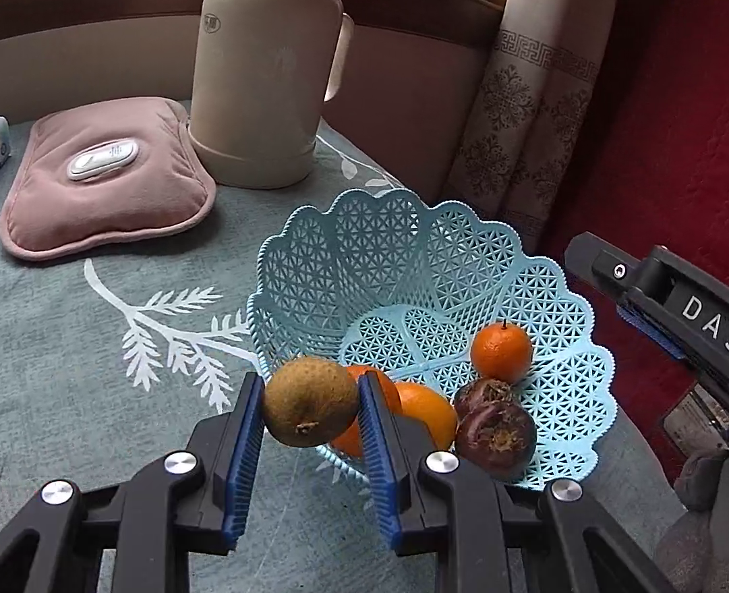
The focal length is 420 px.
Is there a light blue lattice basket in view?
Yep.

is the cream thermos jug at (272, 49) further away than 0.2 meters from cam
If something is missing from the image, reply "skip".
Yep.

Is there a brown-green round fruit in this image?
Yep.

